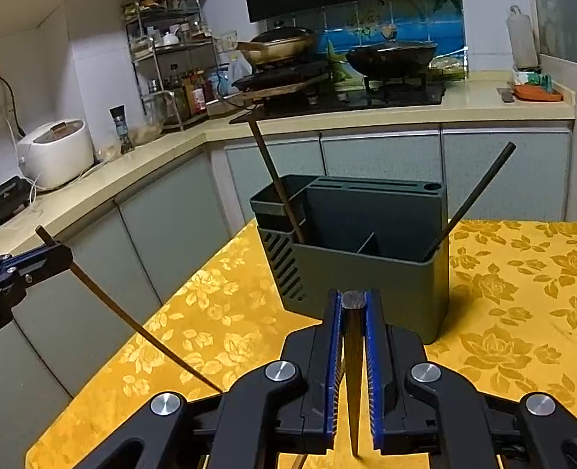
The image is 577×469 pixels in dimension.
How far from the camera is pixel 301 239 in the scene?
1.326 feet

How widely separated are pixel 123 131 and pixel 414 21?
1.229 metres

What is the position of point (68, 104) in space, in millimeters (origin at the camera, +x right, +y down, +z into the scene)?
(-865, -466, 1159)

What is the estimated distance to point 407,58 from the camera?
1.032 meters

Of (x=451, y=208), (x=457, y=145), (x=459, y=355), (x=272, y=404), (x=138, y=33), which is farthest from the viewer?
(x=138, y=33)

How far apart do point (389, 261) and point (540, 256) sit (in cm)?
28.0

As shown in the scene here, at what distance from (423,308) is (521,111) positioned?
2.511 ft

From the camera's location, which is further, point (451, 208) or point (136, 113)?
point (136, 113)

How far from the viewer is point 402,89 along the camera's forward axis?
1.173 meters

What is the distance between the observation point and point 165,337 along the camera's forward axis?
0.494 m

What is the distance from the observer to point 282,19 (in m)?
1.466

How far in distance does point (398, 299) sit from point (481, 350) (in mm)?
110

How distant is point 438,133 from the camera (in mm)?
929

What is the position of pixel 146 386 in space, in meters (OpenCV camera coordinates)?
(-0.185, 0.191, 0.412)

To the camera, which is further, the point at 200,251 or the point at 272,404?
the point at 200,251

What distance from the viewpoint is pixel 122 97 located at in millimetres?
1347

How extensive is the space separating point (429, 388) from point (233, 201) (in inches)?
52.75

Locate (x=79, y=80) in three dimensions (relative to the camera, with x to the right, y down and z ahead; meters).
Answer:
(-0.825, -0.554, 1.146)

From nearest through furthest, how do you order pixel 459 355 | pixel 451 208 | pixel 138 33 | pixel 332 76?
pixel 459 355 → pixel 451 208 → pixel 138 33 → pixel 332 76

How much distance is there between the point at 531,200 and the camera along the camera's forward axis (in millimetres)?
900

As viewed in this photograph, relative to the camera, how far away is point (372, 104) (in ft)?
3.505

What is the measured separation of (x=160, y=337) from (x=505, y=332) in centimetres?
45.1

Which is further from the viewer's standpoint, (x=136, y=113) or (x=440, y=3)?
(x=136, y=113)
